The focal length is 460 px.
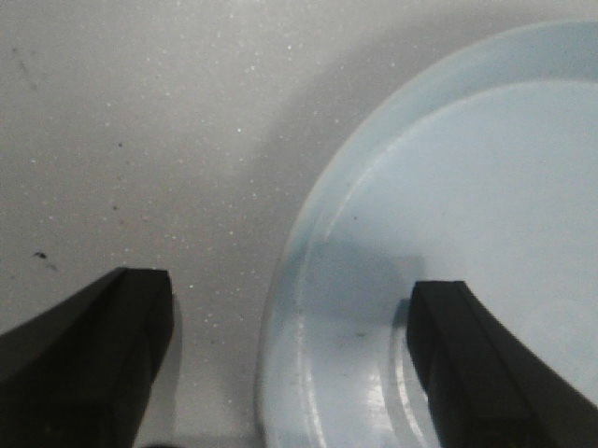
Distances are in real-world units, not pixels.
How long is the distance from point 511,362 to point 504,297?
0.213ft

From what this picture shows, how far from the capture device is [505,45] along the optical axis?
0.436 ft

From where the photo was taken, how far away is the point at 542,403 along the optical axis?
72 mm

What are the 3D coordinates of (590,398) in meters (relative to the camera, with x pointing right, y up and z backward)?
(0.092, -0.062, -0.145)

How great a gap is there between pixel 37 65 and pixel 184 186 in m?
0.052

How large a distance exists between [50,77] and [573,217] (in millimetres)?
160

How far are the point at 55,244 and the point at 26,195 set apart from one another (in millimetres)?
15

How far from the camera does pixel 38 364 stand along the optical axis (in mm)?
73

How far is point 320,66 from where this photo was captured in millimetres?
136

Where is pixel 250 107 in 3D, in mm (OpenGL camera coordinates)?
(-14, 28, -134)

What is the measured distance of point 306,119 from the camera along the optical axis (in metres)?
0.136

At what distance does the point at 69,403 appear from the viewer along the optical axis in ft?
0.223

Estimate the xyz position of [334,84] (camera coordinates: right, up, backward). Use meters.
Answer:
(0.010, 0.035, -0.137)

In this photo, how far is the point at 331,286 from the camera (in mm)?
133

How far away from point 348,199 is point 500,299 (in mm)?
57

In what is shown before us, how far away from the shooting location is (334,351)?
134 mm

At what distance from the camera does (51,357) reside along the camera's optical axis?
76mm

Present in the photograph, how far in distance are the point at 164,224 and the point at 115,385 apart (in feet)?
0.208
